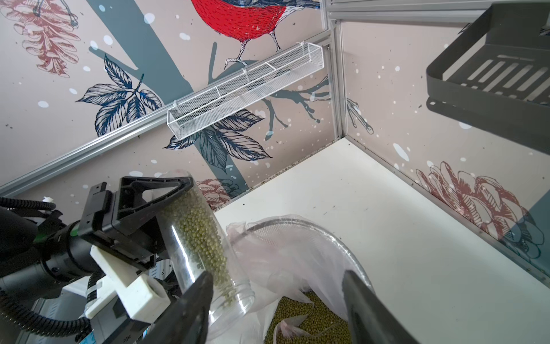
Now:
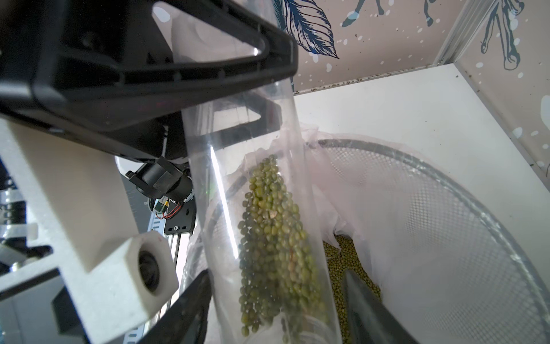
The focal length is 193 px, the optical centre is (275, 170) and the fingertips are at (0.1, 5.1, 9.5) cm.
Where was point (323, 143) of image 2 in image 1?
[252, 229]
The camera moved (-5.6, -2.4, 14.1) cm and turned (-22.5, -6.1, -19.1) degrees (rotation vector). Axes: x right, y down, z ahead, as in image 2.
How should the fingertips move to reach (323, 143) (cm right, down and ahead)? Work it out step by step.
Same point in image 1: (252, 229)
Lens distortion: small
With the camera's turn undone = (252, 229) rotated by (22.5, 6.1, 19.1) degrees = (268, 146)
Disparity in x = 268 - 323 = -55 px
Pixels from centre = 268 - 275 = -7 px
Depth = (focal length · move right - pixels from centre · move ahead) / disparity = (193 · (-5.6) - (-7) · 14.1) / (-55) = (-1080.8 - (-98.7)) / (-55) = -982.1 / (-55) = 17.9 cm
Right of the camera ≈ 4.4 cm
Down from the camera ≈ -2.3 cm
From the fingertips = (right, down, depth) - fingertips = (4.4, -2.3, 17.9) - (0.1, 5.1, 9.5) = (4.3, -7.4, 8.4) cm
Between the fingers? no
